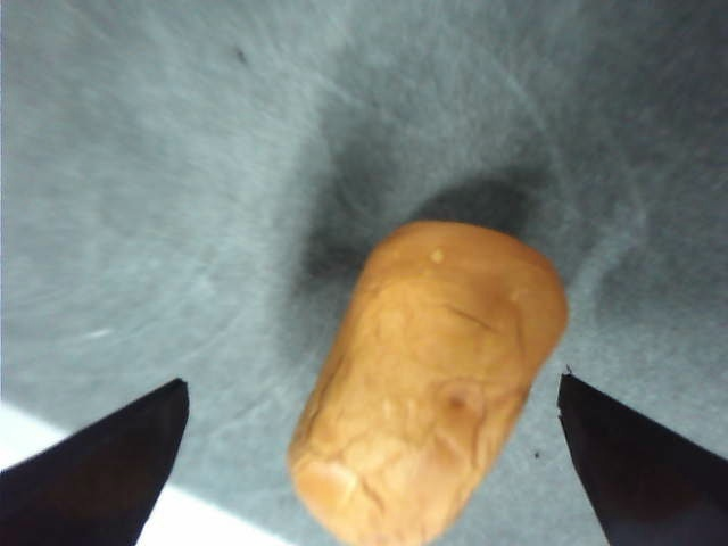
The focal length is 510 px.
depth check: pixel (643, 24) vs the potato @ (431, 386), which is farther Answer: pixel (643, 24)
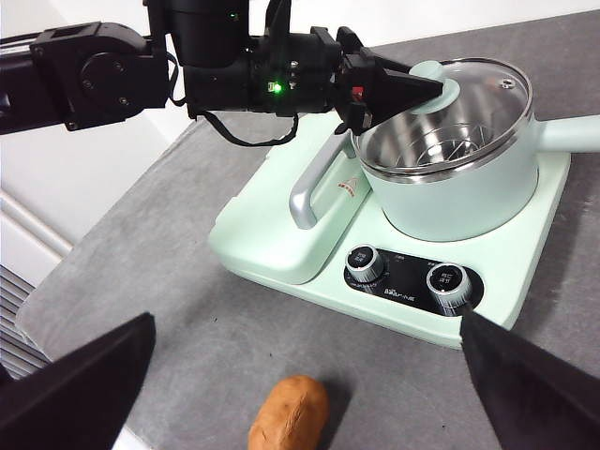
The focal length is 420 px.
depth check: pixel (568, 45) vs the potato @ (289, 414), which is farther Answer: pixel (568, 45)
